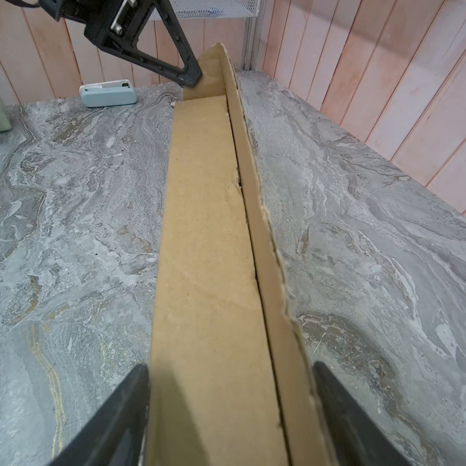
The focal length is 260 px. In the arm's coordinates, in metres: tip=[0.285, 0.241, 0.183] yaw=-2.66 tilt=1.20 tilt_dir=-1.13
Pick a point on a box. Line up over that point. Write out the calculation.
Box: at (234, 399)
Where the gripper would land: (223, 380)
Error right in the image ≈ 0.004 m
Error up in the image ≈ -0.005 m
Image right, in the arm's axes = (cos(yaw), sin(yaw)) = (cos(-2.66), sin(-2.66)) = (-0.886, -0.463)
Image up, in the arm's axes = (-sin(yaw), cos(yaw)) = (0.463, -0.886)
Move = error right × image right + error up × image up = 0.004 × (-0.886, -0.463) + (-0.005) × (0.463, -0.886) = (-0.006, 0.003) m
Target = tip + move = (0.285, 0.241) + (-0.006, 0.003) = (0.279, 0.244) m
Length of the move = √((-0.006)² + 0.003²) = 0.007 m
Lined up before the move (within 0.02 m)? 0.007 < 0.02, so yes
